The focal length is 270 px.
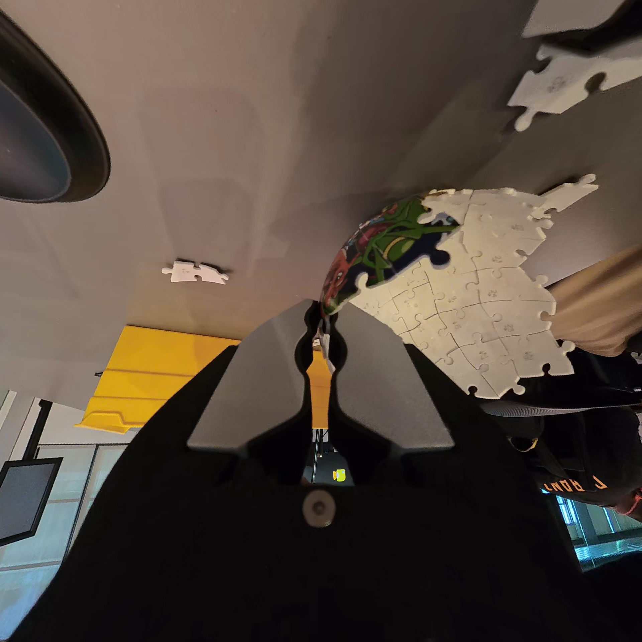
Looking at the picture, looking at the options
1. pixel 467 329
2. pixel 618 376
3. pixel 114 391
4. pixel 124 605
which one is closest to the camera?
pixel 124 605

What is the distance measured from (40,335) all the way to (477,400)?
22.57 inches

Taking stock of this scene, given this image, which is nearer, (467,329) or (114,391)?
(467,329)

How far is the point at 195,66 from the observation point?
0.304ft

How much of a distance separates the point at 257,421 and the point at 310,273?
5.92 inches

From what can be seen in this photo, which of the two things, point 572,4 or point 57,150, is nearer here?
point 572,4

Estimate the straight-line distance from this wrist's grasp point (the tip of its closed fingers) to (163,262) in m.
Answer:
0.128

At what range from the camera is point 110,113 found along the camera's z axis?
105 mm

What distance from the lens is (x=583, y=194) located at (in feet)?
0.448

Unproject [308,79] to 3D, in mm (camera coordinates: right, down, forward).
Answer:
(-4, -86, 96)

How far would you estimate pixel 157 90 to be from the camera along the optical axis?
0.099 m

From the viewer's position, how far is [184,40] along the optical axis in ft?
0.284

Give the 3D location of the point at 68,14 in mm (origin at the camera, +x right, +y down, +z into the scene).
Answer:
(-76, -92, 81)

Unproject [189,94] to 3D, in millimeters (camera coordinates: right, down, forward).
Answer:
(-49, -84, 100)

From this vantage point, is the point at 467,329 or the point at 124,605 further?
the point at 467,329

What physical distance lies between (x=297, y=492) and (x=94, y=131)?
152mm

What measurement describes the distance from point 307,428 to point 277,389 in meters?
0.014

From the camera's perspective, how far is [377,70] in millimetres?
94

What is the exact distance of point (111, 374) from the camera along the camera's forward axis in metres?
0.261

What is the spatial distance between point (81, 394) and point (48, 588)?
0.862m

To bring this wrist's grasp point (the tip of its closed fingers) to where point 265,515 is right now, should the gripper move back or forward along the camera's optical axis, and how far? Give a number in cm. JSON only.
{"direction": "back", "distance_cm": 9.5}

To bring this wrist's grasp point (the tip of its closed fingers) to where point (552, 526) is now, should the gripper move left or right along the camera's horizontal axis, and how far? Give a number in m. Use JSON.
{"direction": "right", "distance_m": 0.043}

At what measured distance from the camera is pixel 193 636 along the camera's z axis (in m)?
0.036

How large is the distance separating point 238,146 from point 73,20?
0.182 ft

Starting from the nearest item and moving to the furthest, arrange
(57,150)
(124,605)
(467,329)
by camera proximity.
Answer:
(124,605), (57,150), (467,329)

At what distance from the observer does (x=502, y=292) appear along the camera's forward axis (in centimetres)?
16.8

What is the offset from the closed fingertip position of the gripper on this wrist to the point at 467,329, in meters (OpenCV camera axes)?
(0.100, 0.016, 0.042)
